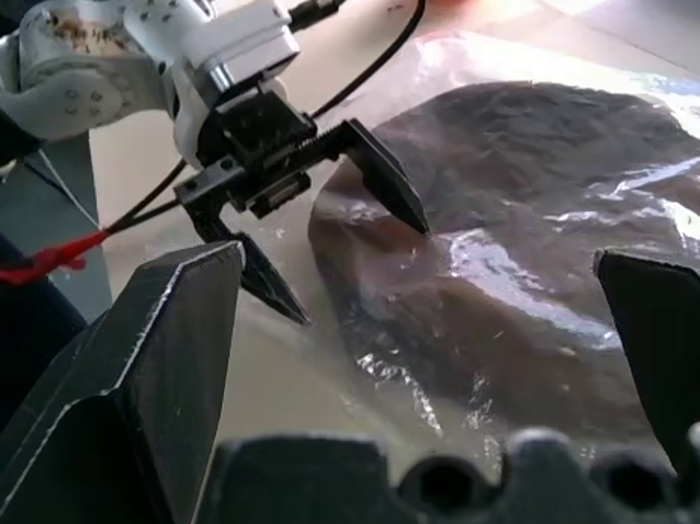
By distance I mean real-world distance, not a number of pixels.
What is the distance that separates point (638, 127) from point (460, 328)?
132 millimetres

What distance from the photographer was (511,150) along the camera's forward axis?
0.955 feet

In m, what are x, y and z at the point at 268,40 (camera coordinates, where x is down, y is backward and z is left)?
(-0.102, -0.271, 0.037)

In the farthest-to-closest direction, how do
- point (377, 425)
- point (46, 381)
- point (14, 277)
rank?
point (14, 277) > point (377, 425) > point (46, 381)

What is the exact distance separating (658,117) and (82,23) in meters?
0.297

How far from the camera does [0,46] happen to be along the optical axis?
1.054 ft

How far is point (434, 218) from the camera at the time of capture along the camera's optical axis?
11.32 inches

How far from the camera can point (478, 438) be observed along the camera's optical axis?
222 millimetres

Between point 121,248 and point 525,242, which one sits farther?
point 121,248

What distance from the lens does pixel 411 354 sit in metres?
0.255

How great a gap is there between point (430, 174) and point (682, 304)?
0.234 metres

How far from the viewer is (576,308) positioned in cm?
22.3

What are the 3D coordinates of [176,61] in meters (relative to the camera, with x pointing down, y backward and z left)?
(-0.099, -0.292, 0.085)

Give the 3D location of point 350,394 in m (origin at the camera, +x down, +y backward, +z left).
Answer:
(0.057, -0.258, 0.000)

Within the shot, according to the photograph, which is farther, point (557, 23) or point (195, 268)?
point (557, 23)

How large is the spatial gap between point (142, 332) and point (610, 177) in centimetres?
24.5

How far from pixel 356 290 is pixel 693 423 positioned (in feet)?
0.715

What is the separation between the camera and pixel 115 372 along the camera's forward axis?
0.061 meters

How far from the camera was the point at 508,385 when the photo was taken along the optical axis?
0.225 m

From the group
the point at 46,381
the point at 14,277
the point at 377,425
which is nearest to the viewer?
the point at 46,381

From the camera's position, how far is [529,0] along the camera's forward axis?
46.1 cm

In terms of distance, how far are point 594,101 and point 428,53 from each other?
0.185 metres
